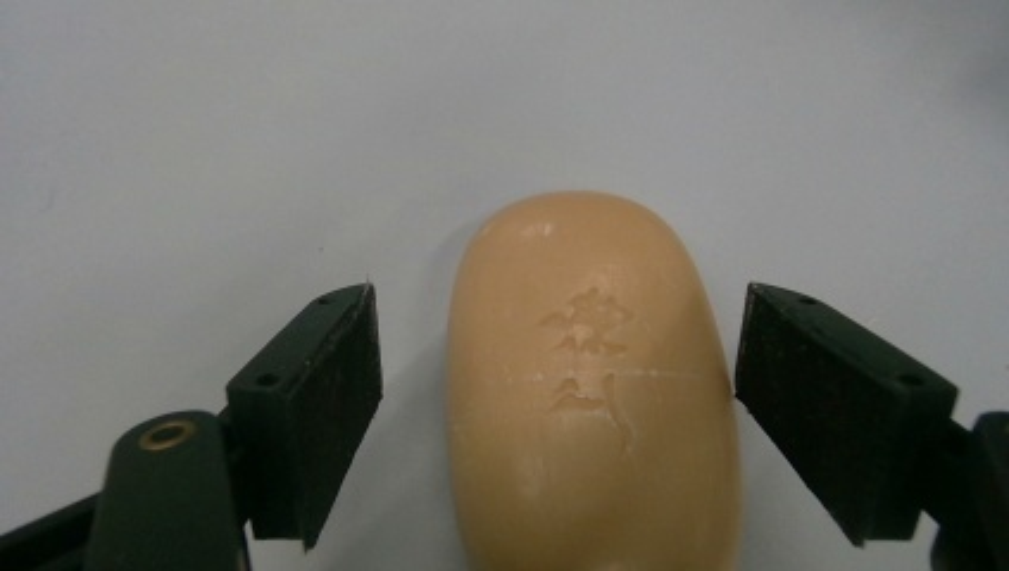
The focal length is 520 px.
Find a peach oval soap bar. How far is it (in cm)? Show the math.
Pixel: (593, 422)
Edge pixels: (448, 381), (727, 381)
Apparent size = 727 - 448 = 279 px
Actual size ≈ 5.4 cm
Depth = focal length × actual size / apparent size = 520 × 5.4 / 279 = 10.1 cm
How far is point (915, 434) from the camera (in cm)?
6.3
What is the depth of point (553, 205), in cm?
12.0
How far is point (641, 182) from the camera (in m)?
0.147
